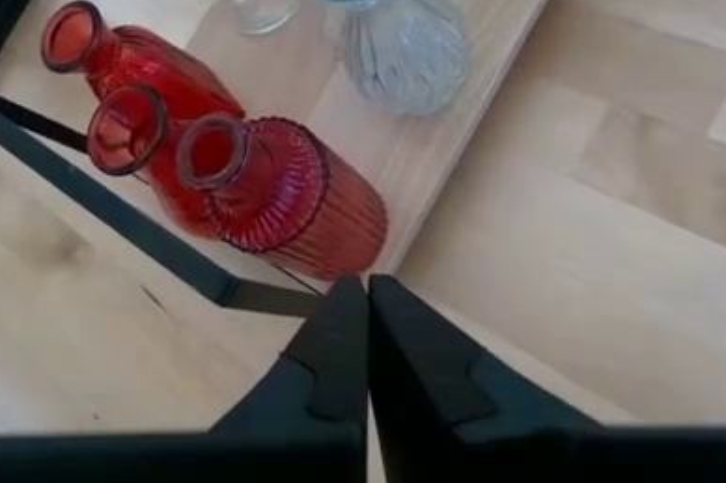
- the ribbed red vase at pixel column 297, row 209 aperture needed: 5.5 centimeters
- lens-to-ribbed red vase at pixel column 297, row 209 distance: 25.2 centimeters
